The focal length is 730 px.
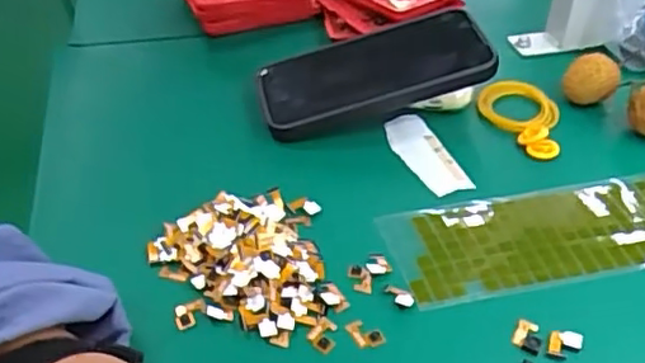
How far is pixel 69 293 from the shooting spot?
0.293m

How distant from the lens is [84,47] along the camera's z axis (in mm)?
562

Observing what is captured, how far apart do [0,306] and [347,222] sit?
21.4 cm

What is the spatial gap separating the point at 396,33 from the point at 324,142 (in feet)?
0.352

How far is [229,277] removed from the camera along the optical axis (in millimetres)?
390

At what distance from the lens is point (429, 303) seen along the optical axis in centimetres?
39.4

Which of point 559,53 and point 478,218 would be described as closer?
point 478,218

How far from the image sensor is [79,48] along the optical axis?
0.560 m

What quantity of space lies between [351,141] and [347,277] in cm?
12.2

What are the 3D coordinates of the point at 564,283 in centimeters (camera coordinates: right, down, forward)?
(13.1, 5.6, 40.5)

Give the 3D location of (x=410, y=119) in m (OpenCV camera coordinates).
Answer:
(0.060, -0.042, 0.512)

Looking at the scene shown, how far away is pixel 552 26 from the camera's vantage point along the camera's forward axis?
1.952 ft

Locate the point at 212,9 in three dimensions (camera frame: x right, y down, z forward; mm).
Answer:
(-87, -136, 577)

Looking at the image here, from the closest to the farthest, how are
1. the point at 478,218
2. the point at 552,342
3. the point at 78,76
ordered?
the point at 552,342
the point at 478,218
the point at 78,76

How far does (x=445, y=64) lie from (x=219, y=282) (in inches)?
8.59

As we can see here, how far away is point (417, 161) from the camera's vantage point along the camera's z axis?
0.484 metres

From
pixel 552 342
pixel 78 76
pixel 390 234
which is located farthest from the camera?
pixel 78 76

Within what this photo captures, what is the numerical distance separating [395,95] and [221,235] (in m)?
0.155

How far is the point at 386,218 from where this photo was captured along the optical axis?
44.2cm

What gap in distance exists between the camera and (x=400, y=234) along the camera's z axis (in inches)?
17.04

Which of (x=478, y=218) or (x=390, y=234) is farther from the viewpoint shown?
(x=478, y=218)

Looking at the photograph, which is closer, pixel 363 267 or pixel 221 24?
pixel 363 267

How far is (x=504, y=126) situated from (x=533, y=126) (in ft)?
0.069
